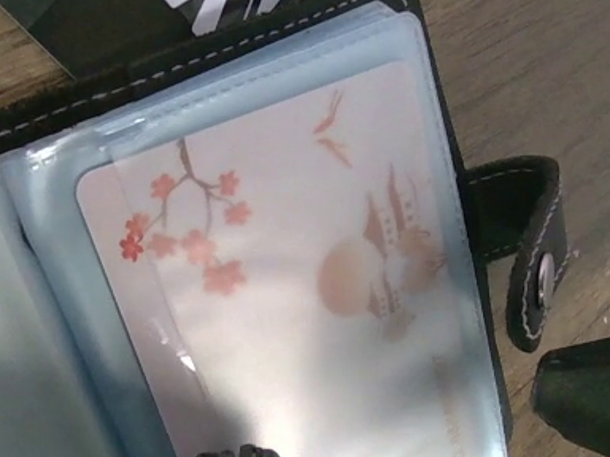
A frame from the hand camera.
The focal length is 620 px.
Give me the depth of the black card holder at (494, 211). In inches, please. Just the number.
5

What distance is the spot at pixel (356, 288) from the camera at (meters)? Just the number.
0.10

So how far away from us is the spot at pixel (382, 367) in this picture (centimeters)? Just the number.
11

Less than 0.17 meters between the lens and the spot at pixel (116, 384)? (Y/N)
Y

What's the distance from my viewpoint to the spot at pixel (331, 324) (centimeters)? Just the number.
10

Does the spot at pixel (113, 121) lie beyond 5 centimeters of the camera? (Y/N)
Y

